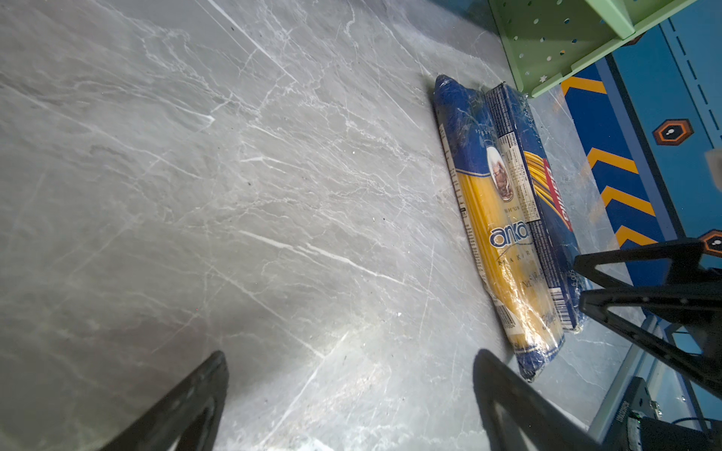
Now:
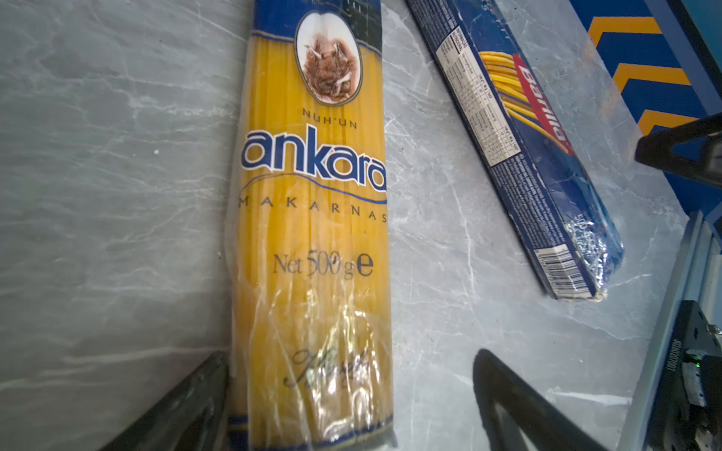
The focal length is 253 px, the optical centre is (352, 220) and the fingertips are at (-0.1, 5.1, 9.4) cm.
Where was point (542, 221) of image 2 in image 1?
[547, 269]
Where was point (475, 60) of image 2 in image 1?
[520, 155]
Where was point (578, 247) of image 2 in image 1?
[568, 291]
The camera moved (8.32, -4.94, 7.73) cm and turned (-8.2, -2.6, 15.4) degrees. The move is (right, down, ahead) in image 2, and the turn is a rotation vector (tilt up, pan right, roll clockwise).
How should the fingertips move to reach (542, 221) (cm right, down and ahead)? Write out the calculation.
Match in image 1: (547, 269)
Lens distortion: small, but non-square pixels can throw off triangulation
Estimated depth ≈ 18.5 cm
Right of the camera = (x - centre x) * depth / focal length = (542 - 352) * 18.5 / 253 = 13.9 cm
Down from the camera = (y - centre y) * depth / focal length = (221 - 220) * 18.5 / 253 = 0.1 cm
From the fingertips = (right, down, depth) - fingertips = (13.9, 0.1, 18.5) - (-0.1, 5.1, 9.4) = (14.0, -5.0, 9.1) cm
Would the fingertips close on that exact spot? no
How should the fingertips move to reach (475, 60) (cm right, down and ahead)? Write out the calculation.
Match in image 1: (520, 155)
Lens distortion: small
Without the rotation = (520, 155) rotated by (8.2, 2.6, -15.4) degrees = (517, 63)
Shift in x = 517 - 475 = 42 px
Pixels from centre = 517 - 352 = 165 px
Depth = (focal length * move right - pixels from centre * move ahead) / shift = (253 * 8.32 - 165 * 7.73) / 42 = (2104.96 - 1275.45) / 42 = 829.51 / 42 = 19.8 cm
Right of the camera ≈ 9.7 cm
Down from the camera ≈ -11.8 cm
From the fingertips = (right, down, depth) - fingertips = (9.7, -11.8, 19.8) - (-0.1, 5.1, 9.4) = (9.8, -16.9, 10.4) cm
Would the fingertips close on that exact spot? no
